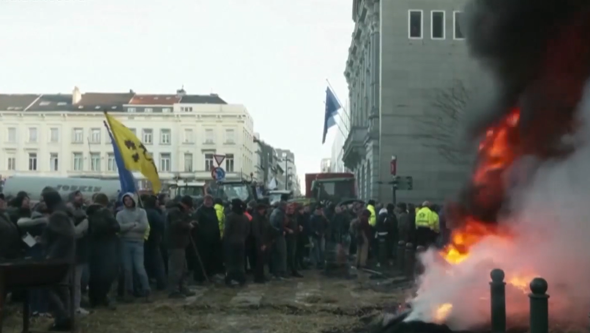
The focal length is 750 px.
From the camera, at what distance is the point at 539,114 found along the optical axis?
10.7 meters

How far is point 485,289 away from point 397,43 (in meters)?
32.5

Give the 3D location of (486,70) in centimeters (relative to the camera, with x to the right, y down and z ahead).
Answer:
(296, -149, 1159)

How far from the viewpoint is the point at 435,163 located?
3595 centimetres

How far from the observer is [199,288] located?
51.0 feet

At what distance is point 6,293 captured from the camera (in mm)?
8249

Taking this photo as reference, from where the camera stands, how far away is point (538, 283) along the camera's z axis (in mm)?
7611

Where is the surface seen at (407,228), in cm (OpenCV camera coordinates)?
(301, 166, 1993)

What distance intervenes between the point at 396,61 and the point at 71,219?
32.6 meters

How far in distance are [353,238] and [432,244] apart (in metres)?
3.24

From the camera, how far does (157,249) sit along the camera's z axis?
14664mm

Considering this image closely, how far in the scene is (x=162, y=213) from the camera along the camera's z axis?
15.0 metres

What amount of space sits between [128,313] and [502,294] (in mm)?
5796

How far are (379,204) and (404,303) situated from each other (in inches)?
596

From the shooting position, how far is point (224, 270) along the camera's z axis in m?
17.2

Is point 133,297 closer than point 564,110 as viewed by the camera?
No

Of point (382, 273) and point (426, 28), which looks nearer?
point (382, 273)

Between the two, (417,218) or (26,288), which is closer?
(26,288)

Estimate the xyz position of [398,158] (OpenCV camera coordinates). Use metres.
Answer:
(5.70, -0.44, 41.16)

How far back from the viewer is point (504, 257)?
420 inches

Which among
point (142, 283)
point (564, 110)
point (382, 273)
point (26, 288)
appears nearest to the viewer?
point (26, 288)

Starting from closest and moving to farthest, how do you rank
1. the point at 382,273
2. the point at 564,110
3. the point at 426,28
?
the point at 564,110, the point at 382,273, the point at 426,28

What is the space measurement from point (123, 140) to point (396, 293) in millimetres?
6345
